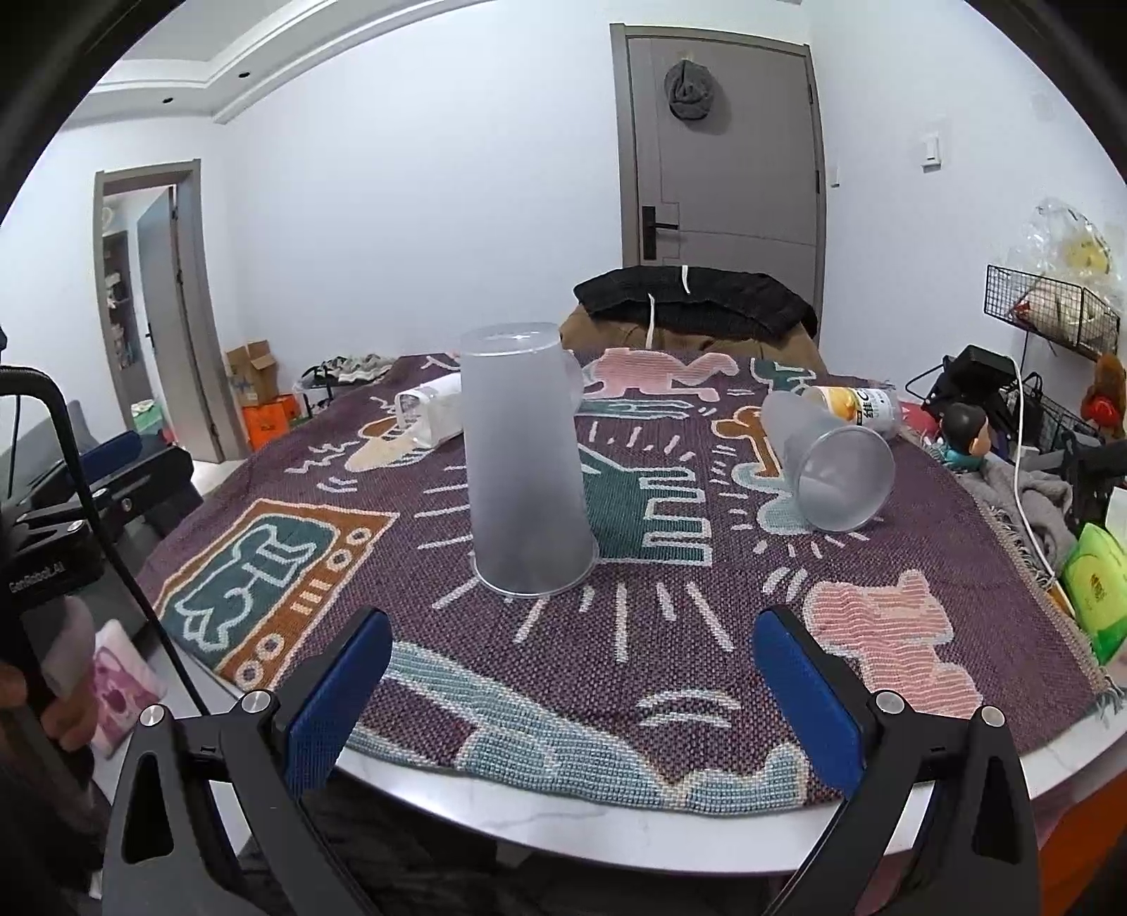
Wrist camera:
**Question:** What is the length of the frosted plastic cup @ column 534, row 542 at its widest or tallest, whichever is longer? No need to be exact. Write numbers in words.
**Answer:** One hundred sixty-two millimetres

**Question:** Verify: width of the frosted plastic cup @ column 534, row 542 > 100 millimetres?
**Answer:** No

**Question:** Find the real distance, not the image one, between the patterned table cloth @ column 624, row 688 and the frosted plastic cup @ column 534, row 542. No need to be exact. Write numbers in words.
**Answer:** Ninety-nine millimetres

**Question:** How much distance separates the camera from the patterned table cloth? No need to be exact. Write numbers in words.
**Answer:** One hundred ninety-nine millimetres

